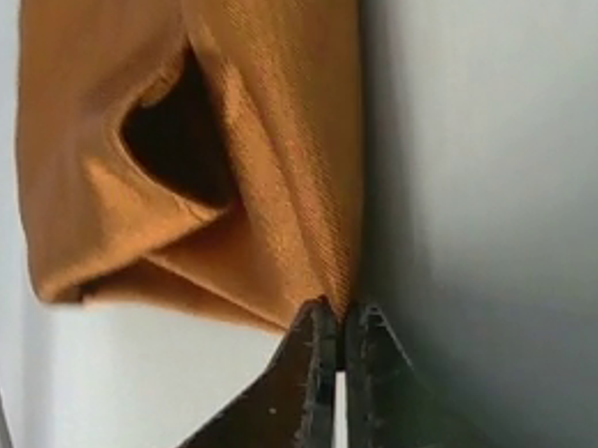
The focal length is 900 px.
range the surface at [357, 93] to the surface at [417, 127] = 15 mm
the surface at [417, 127] distance from lens = 142 mm
camera proximity the surface at [139, 373] vs the surface at [530, 396] = the surface at [530, 396]
range to the surface at [198, 14] = 162 mm
